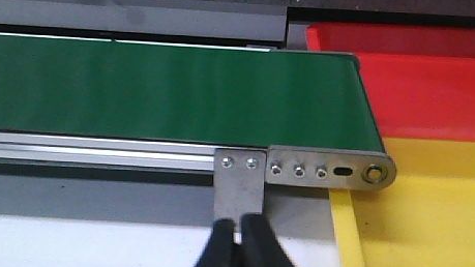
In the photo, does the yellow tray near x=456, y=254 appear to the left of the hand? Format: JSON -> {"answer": false}
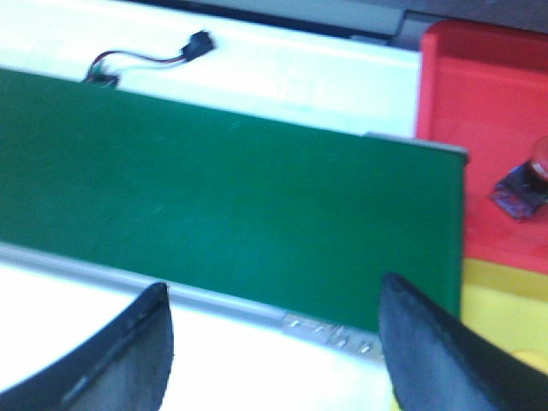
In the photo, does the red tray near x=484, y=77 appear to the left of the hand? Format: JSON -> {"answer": false}
